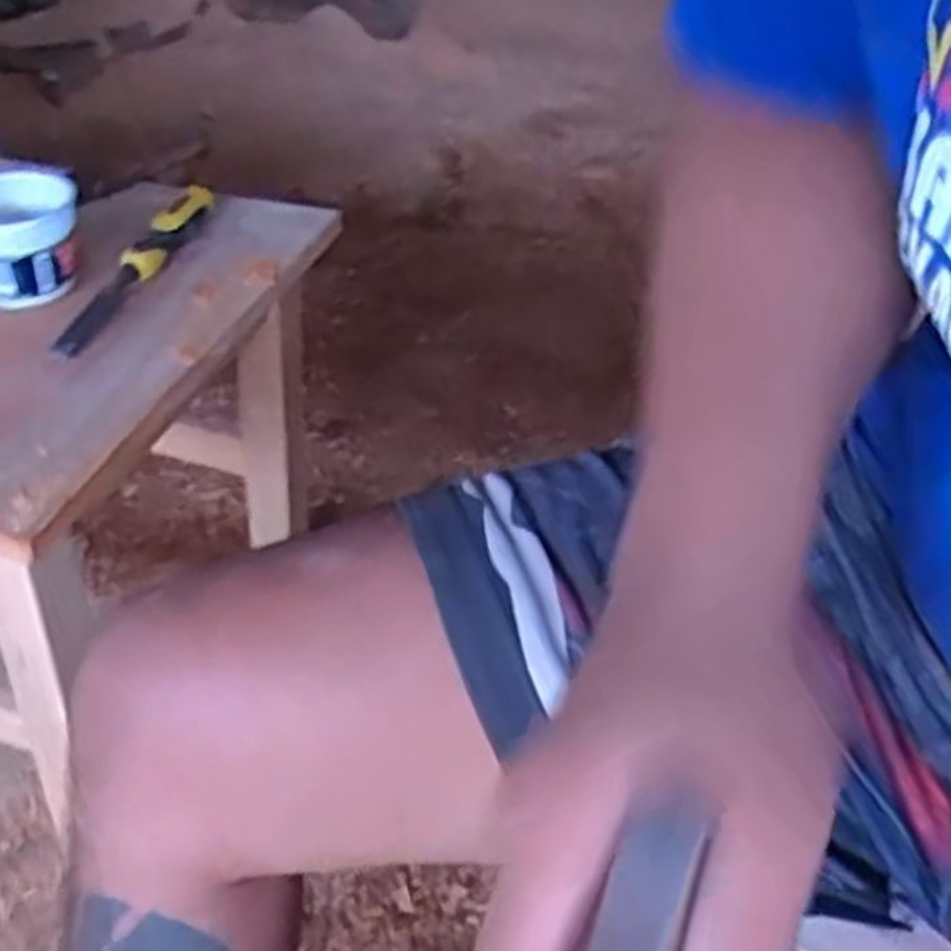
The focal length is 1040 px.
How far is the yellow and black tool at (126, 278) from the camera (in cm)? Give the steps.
Edges: (207, 188), (59, 356)
Actual size across the view ≈ 17.7 cm
Size in pixels = √((207 - 59)² + (356 - 188)²) = 224 px
Depth = focal length × actual size / size in pixels = 1040 × 17.7 / 224 = 82.2 cm
